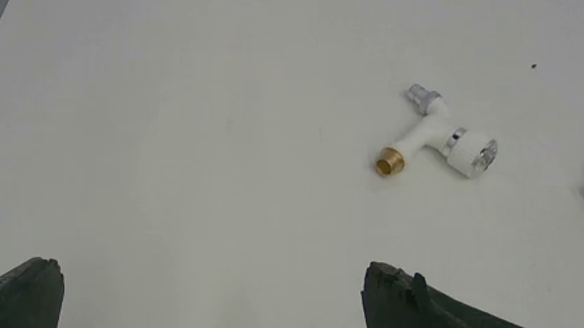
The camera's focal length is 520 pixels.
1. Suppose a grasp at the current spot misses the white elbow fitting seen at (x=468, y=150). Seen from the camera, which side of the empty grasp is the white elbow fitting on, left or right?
right
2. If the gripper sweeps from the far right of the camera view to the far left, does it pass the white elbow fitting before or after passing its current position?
before
